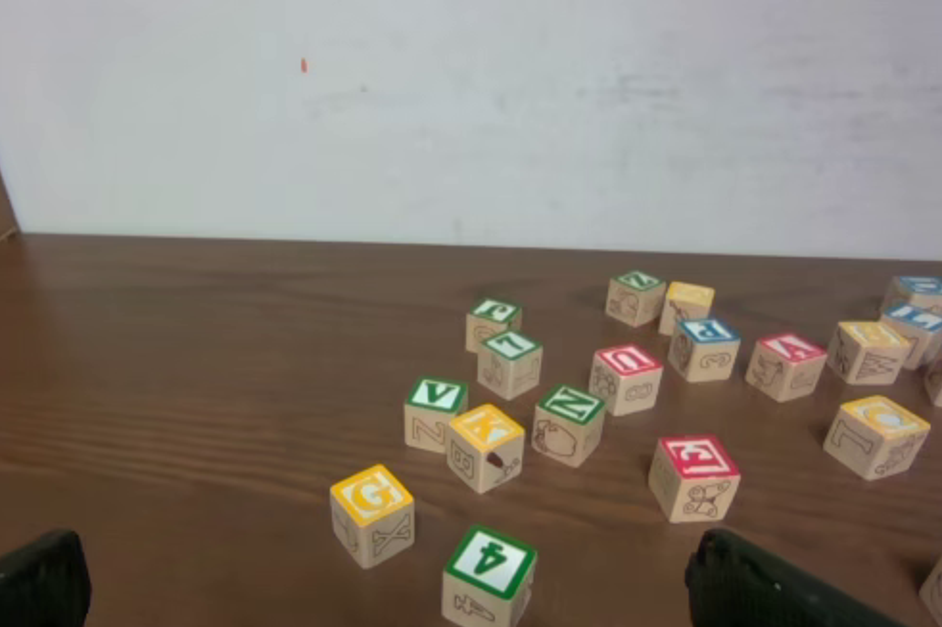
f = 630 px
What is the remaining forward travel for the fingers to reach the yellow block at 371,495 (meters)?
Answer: Around 0.159 m to go.
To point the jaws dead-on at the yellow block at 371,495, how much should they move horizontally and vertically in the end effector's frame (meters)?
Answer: Shift 0.004 m left and 0.118 m down.
